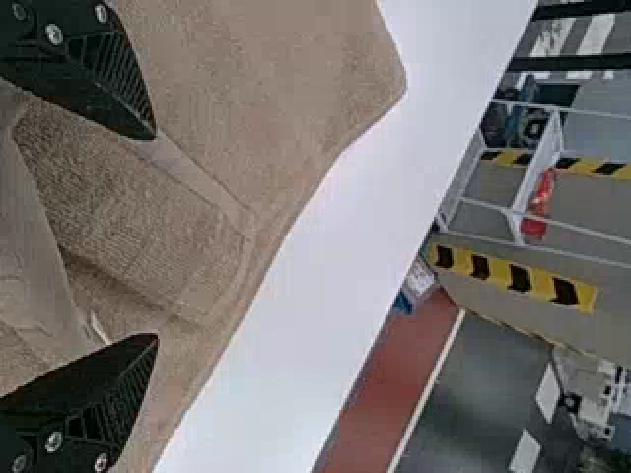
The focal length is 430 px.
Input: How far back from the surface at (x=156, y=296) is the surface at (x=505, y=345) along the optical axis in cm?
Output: approximately 371.9cm
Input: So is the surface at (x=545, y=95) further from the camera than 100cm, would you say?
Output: yep
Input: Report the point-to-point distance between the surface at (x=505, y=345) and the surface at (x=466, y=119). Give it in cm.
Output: approximately 395.8cm
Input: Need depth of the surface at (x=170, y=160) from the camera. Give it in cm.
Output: approximately 22.5cm
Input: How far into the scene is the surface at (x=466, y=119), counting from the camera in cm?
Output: approximately 51.4cm
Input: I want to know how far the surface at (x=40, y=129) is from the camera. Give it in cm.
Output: approximately 18.6cm
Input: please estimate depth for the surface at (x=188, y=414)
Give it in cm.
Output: approximately 30.8cm
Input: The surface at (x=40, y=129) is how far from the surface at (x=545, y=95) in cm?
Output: approximately 267.9cm
